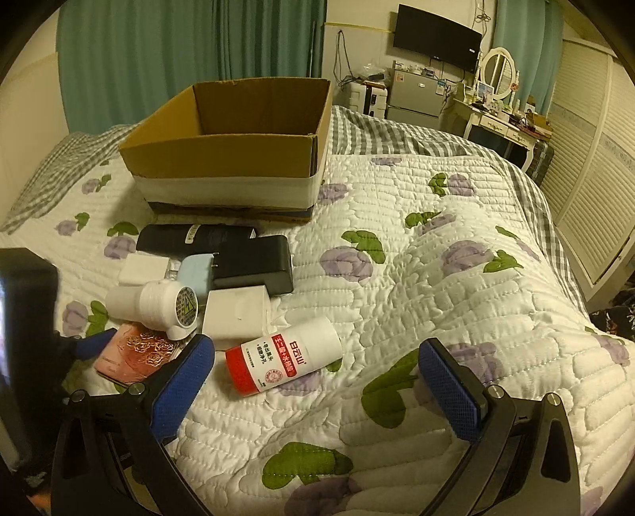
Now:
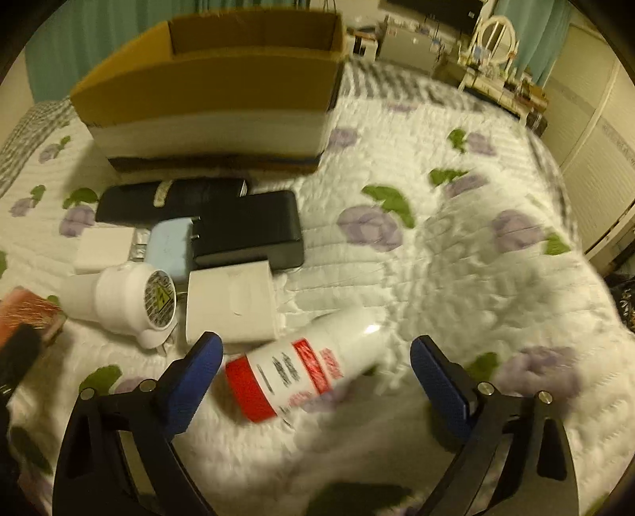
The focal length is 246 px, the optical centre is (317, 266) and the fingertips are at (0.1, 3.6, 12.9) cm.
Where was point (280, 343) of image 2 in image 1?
[264, 337]
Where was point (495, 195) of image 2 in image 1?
[455, 230]
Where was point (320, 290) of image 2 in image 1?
[303, 309]
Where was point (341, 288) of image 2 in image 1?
[319, 308]
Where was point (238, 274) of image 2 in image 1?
[242, 293]
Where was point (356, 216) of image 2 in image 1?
[335, 255]
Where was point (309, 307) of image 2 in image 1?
[294, 322]
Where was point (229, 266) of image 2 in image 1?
[236, 288]
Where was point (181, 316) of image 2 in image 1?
[199, 323]
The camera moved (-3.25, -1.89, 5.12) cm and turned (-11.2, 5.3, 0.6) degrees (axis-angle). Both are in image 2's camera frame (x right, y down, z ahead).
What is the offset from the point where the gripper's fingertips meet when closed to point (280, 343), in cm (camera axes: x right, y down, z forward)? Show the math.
In image 1: (264, 337)
Lens distortion: small
Without the rotation = (264, 337) rotated by (11.2, -5.3, -0.6) degrees = (242, 289)
Disparity in y = 289 - 343 = -54 px
Pixels from centre = 289 - 266 = 23 px
Depth = (focal length * move down - pixels from centre * move ahead) / disparity = (246 * (-1.89) - 23 * 5.12) / (-54) = (-464.94 - 117.76) / (-54) = -582.7 / (-54) = 10.8 cm
Right of the camera = (x - centre x) * depth / focal length = (280 - 317) * 10.8 / 246 = -1.6 cm
Down from the camera = (y - centre y) * depth / focal length = (343 - 266) * 10.8 / 246 = 3.4 cm
From the fingertips = (right, down, depth) - fingertips = (-1.6, 3.4, 10.8) - (0.1, 3.6, 12.9) = (-1.7, -0.2, -2.1) cm
Is that point where the fingertips would close? yes
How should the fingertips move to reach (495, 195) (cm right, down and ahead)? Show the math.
In image 1: (455, 230)
Lens distortion: too large to triangulate
Estimated depth ≈ 15.5 cm
Right of the camera ≈ 14.6 cm
Down from the camera ≈ -5.8 cm
From the fingertips = (right, down, depth) - fingertips = (14.6, -5.8, 15.5) - (0.1, 3.6, 12.9) = (14.5, -9.4, 2.6) cm
Is that point where the fingertips would close? no
